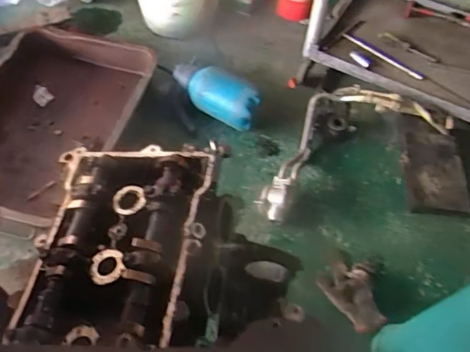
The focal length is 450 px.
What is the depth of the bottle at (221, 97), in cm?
127.3
